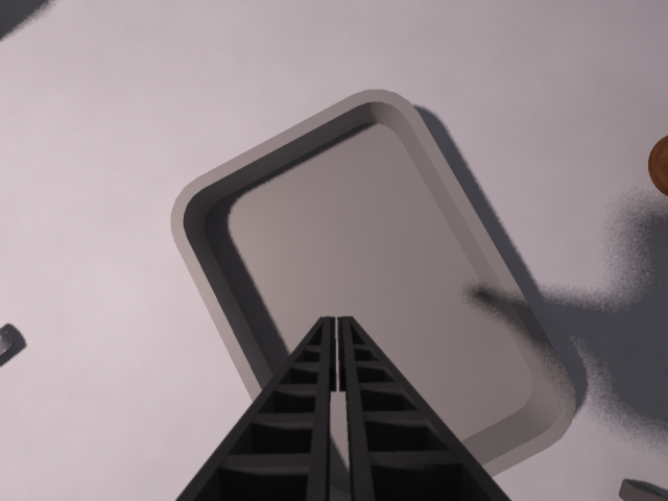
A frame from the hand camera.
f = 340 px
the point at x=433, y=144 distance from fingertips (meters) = 0.133
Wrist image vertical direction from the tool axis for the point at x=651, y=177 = up
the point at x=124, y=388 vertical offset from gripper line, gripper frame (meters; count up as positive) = -0.090
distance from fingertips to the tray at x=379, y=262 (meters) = 0.114
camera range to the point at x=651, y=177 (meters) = 0.218
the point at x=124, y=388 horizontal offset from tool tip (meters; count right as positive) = -0.141
